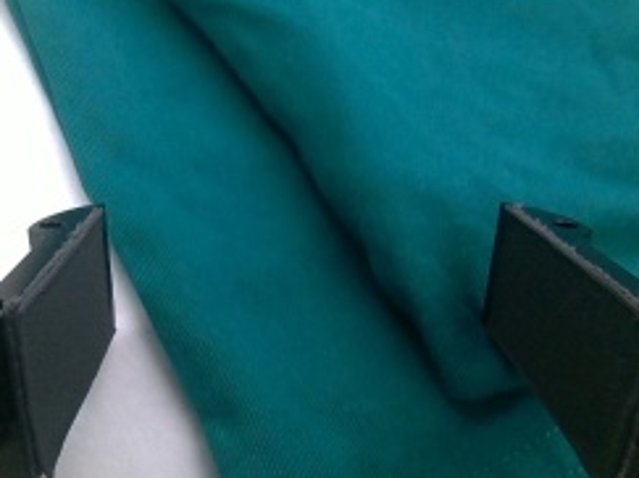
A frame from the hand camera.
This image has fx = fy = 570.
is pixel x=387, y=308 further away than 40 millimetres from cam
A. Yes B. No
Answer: A. Yes
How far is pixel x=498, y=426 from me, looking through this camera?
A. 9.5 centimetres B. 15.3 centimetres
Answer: A. 9.5 centimetres
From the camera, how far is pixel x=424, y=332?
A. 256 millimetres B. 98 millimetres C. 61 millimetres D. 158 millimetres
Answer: B. 98 millimetres
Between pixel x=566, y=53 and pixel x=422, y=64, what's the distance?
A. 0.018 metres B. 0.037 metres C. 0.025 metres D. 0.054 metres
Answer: B. 0.037 metres
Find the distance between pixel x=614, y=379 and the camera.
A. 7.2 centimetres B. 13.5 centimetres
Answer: A. 7.2 centimetres
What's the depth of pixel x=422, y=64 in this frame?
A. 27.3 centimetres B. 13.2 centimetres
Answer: B. 13.2 centimetres
